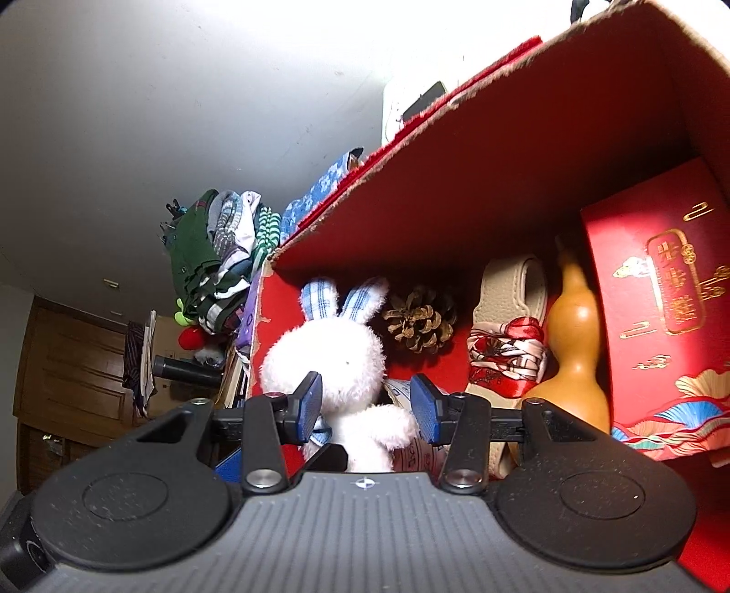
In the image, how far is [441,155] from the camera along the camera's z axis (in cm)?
15.0

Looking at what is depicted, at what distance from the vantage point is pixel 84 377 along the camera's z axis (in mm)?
1668

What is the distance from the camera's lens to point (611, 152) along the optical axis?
0.123m

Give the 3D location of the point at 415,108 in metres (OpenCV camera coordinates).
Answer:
(0.060, -0.237, 0.379)

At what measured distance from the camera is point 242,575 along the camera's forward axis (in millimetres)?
33

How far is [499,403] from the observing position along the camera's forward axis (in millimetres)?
176

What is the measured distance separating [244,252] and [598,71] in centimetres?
61.7

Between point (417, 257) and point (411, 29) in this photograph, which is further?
point (411, 29)

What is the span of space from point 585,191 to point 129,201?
1.041m

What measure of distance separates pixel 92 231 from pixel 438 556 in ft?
4.347

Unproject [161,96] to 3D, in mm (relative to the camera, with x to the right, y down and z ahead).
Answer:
(-401, -389, 487)

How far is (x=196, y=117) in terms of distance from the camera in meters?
0.552

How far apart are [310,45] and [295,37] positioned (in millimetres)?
30

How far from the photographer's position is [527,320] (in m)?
0.171

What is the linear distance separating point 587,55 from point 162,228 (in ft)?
3.489

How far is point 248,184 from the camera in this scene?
0.750m

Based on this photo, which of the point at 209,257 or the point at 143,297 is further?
the point at 143,297

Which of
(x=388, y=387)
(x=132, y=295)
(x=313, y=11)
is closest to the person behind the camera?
(x=388, y=387)

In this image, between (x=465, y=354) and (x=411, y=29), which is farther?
(x=411, y=29)

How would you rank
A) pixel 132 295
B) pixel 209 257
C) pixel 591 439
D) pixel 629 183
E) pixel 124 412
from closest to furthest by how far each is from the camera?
1. pixel 591 439
2. pixel 629 183
3. pixel 209 257
4. pixel 132 295
5. pixel 124 412

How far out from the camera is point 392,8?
0.366 m

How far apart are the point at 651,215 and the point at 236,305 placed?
25.69 inches

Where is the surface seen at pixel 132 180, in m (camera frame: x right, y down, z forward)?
(-0.618, -0.304, 0.698)
